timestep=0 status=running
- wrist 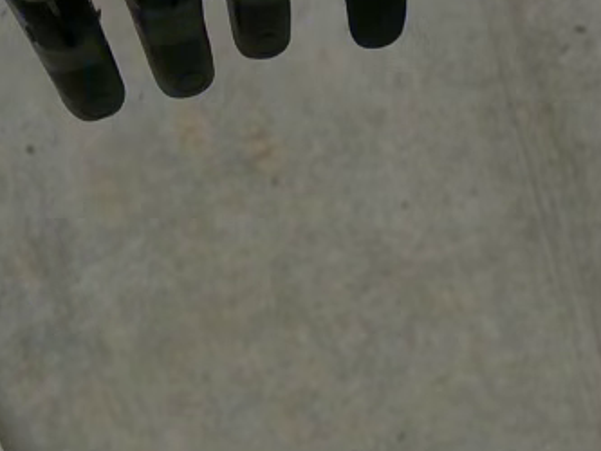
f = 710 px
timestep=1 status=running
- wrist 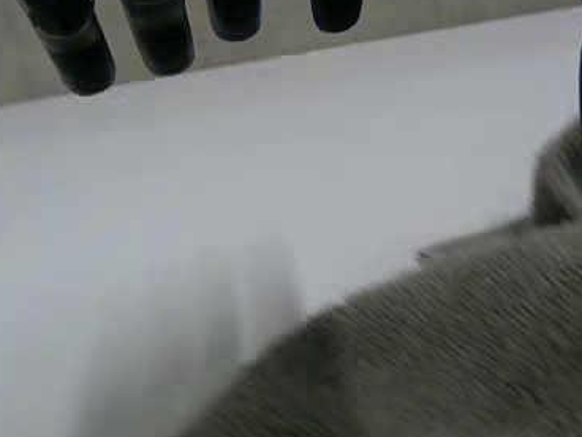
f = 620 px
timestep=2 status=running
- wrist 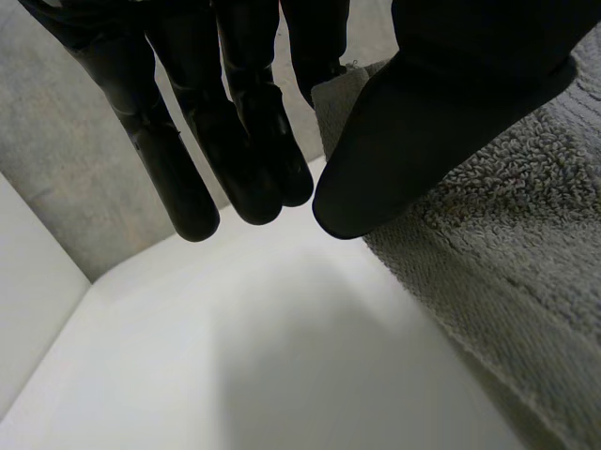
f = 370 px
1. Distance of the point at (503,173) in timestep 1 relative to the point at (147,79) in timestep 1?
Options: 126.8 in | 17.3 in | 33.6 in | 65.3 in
17.3 in
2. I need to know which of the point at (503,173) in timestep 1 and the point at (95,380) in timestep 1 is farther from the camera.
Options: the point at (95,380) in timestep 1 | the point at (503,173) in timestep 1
the point at (503,173) in timestep 1
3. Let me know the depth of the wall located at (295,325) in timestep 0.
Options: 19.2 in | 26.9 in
26.9 in
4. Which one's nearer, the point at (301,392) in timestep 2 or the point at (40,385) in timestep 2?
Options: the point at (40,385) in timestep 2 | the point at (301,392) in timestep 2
the point at (301,392) in timestep 2
